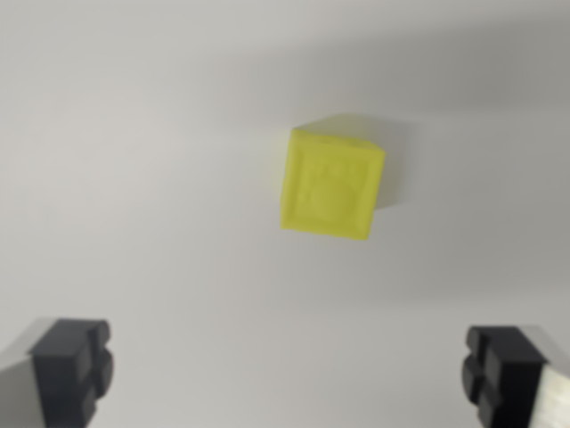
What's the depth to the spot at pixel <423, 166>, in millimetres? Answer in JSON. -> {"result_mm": 312}
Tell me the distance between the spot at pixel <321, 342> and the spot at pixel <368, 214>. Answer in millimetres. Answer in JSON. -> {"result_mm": 131}
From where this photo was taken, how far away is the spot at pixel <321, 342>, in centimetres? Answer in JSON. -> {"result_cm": 35.0}
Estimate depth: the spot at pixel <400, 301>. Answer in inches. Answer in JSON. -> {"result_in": 13.4}
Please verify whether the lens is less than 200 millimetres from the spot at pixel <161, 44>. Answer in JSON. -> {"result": false}
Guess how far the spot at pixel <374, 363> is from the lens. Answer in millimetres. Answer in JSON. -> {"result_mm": 356}
